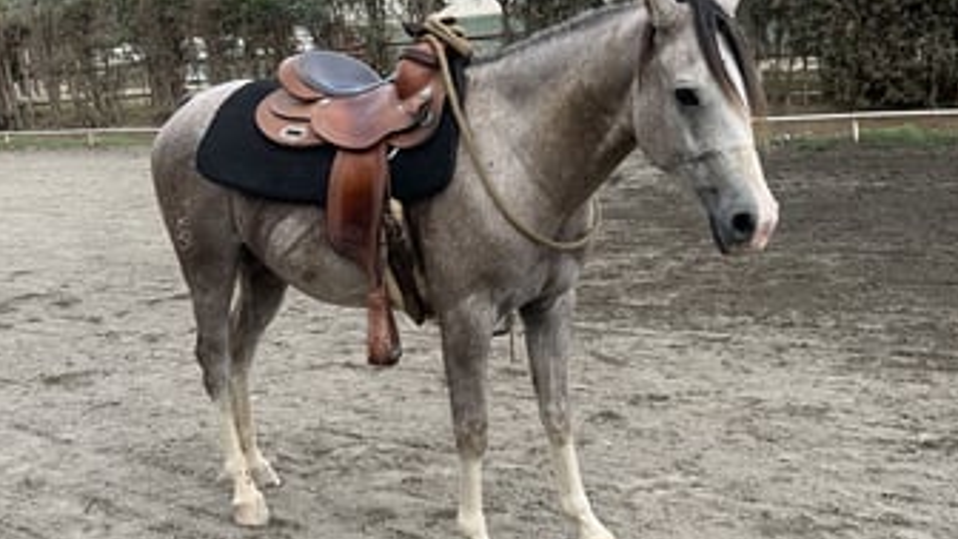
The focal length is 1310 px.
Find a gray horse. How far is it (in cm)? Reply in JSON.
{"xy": [488, 221], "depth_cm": 359.1}
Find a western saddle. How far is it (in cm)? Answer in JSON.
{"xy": [366, 155], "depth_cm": 367.9}
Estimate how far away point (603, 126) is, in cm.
351.1
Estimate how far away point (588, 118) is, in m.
3.522
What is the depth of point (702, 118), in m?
3.278
